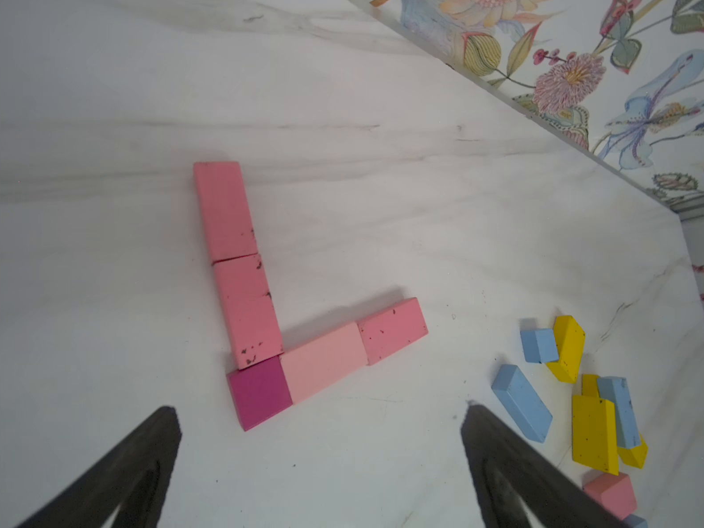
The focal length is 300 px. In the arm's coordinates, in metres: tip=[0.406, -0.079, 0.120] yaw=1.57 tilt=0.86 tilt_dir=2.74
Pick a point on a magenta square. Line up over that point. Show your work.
Magenta square: pixel (261, 391)
Going straight down, the gripper lands at: (261, 394)
Error right in the image ~ 0.000 m
Error up in the image ~ 0.001 m
Image right, in the arm's axes = (cos(yaw), sin(yaw)) = (cos(1.57), sin(1.57)) = (0.001, 1.000)
Image up, in the arm's axes = (-sin(yaw), cos(yaw)) = (-1.000, 0.001)
Move = error right * image right + error up * image up = 0.000 * (0.001, 1.000) + 0.001 * (-1.000, 0.001) = (-0.001, 0.000) m
New position = tip + move = (0.406, -0.079) + (-0.001, 0.000) = (0.405, -0.079) m
Distance to move = sqrt((-0.001)**2 + 0.000**2) = 0.001 m
Lined up before the move (within 0.02 m)? 0.001 < 0.02, so yes
